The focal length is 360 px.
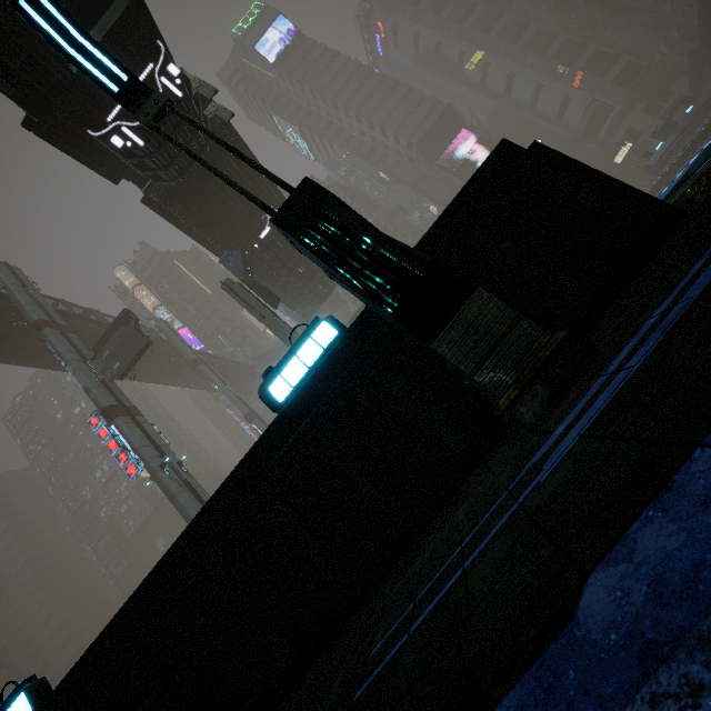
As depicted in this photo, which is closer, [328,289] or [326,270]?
[326,270]

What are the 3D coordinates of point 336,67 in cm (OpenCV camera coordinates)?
(-368, -5459, 6731)

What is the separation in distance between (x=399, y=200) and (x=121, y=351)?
177ft

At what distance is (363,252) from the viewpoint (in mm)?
3574

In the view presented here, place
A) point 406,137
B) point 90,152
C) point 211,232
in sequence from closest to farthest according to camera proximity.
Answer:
point 90,152
point 211,232
point 406,137

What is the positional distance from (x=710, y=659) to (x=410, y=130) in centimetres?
7241

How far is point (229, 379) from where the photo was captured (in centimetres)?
5434

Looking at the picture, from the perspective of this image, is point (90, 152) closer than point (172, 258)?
Yes

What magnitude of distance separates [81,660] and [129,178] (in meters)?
18.3

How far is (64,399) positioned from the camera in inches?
3046

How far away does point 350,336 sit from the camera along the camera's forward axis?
13.5 feet

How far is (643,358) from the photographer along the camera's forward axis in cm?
162

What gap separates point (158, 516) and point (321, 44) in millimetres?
95507

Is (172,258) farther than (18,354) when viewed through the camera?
Yes

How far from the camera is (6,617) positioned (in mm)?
71000

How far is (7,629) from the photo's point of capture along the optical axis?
231 feet

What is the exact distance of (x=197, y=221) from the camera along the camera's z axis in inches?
764

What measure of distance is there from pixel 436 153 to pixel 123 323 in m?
58.2

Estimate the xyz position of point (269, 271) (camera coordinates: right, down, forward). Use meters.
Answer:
(-6.40, -6.23, 26.42)

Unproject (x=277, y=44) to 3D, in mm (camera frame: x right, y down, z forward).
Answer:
(-15504, -61468, 70375)

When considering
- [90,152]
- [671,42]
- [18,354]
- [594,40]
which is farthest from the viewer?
[594,40]

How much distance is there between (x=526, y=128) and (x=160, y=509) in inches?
4150

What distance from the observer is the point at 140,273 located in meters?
76.0
